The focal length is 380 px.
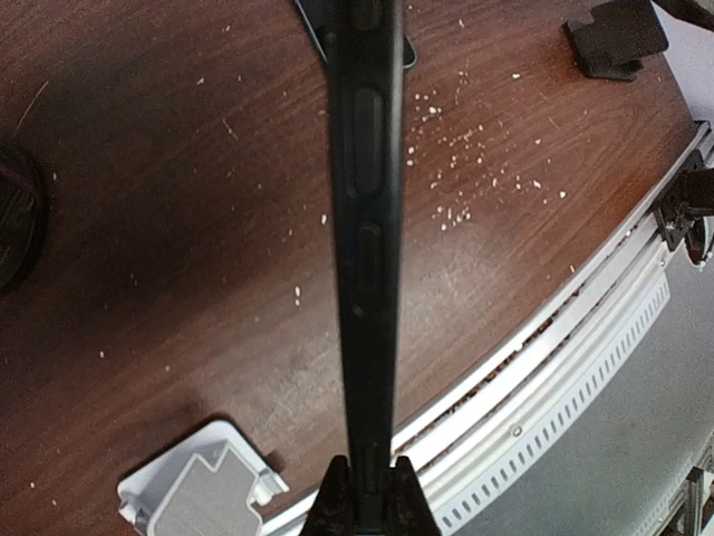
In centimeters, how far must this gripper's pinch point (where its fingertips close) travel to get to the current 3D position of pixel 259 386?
16.2

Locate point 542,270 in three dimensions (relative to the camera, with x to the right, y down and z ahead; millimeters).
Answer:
(152, -8, 301)

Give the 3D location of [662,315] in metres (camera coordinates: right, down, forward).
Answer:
(0.360, 0.044, 0.360)

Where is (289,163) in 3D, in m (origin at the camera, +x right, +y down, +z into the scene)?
(-0.051, -0.077, 0.238)

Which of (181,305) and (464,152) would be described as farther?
(464,152)

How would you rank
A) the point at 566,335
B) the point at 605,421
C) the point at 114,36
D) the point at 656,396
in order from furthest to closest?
the point at 656,396
the point at 605,421
the point at 566,335
the point at 114,36

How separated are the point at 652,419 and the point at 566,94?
407 mm

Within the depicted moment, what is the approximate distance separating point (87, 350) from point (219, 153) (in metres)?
0.160

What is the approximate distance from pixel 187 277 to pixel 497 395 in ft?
0.832

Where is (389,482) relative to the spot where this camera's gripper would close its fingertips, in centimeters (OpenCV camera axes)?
(0.4, -0.8, -1.9)

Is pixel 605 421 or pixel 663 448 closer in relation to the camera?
pixel 605 421

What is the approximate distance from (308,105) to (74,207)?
17.6 cm

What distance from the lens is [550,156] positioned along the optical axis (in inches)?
11.87

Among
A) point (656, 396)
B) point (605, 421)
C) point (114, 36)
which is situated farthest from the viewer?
point (656, 396)

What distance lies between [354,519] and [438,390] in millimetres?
209

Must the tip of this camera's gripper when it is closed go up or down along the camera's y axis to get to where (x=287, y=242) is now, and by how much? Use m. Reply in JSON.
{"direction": "up", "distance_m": 0.077}

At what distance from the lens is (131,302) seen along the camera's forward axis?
21.0 cm

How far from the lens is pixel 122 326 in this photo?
0.209 metres

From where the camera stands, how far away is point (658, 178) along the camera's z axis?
0.360 meters

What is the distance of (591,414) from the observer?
326 millimetres

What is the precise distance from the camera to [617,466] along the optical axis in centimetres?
34.9

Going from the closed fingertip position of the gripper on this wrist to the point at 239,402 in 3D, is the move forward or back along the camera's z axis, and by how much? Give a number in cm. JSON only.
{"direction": "forward", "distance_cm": 14.0}

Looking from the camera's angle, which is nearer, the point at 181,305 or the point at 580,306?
the point at 181,305

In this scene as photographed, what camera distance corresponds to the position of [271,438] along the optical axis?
240 mm

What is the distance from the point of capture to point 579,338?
31.7cm

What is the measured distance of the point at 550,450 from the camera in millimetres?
310

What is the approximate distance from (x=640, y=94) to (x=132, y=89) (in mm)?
544
